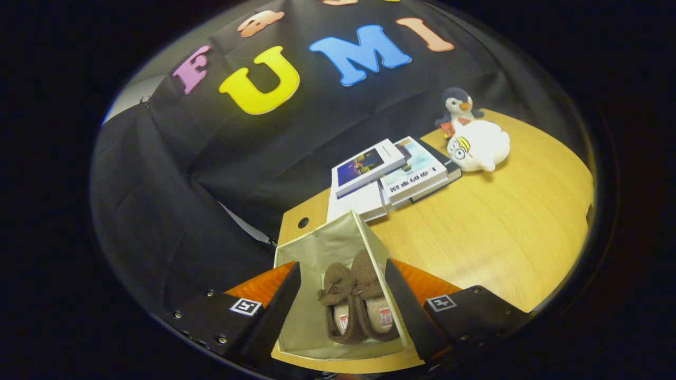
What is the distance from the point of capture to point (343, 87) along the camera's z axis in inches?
22.01

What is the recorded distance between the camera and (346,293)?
0.994 feet

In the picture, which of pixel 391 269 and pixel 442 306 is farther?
pixel 391 269

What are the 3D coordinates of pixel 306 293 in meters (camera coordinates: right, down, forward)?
(-0.075, 0.230, 0.303)

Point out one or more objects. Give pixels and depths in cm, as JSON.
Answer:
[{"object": "open storage box", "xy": [327, 248], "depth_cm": 34.5}]

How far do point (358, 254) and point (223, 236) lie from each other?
2.476 feet

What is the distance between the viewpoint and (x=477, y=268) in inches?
8.83

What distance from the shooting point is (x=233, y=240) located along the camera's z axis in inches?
30.08

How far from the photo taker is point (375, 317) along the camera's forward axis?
0.804ft

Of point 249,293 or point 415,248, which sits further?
point 415,248

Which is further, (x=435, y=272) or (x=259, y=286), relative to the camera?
(x=435, y=272)

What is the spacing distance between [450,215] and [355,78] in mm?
648

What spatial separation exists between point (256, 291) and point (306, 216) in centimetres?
60.9

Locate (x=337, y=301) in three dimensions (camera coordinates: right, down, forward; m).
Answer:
(-0.011, 0.252, 0.301)

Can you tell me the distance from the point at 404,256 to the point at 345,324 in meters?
0.21

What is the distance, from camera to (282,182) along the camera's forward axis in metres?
0.81

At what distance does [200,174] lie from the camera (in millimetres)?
719

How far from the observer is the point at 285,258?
0.31 m
